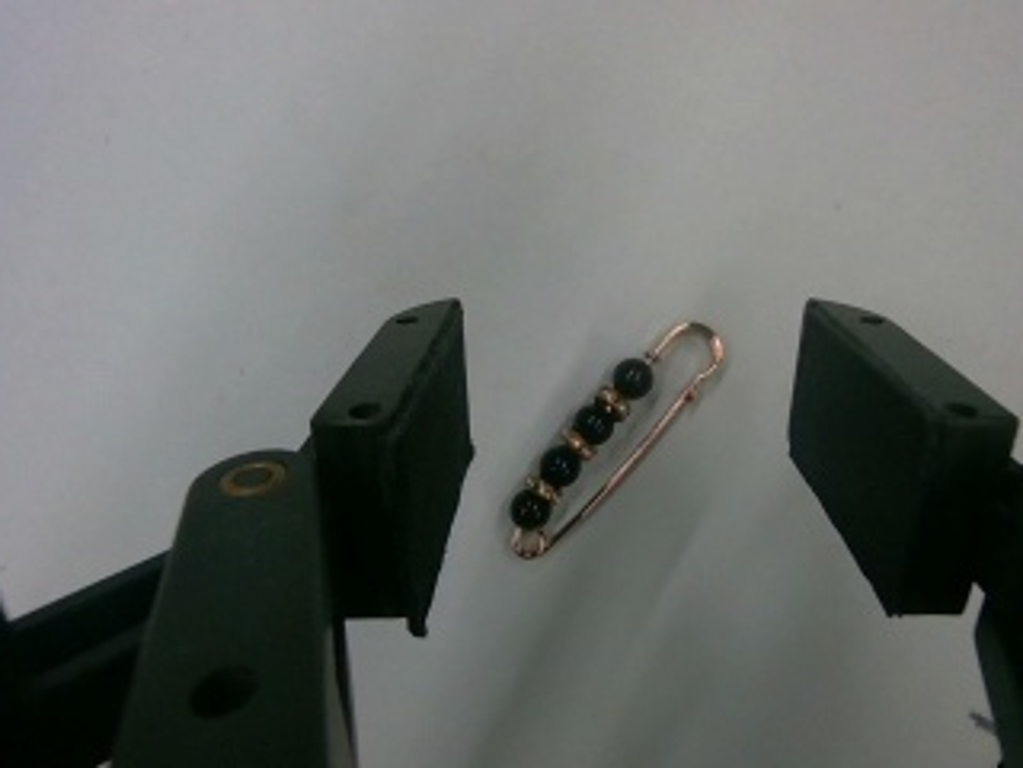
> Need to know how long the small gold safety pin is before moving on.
around 5.7 centimeters
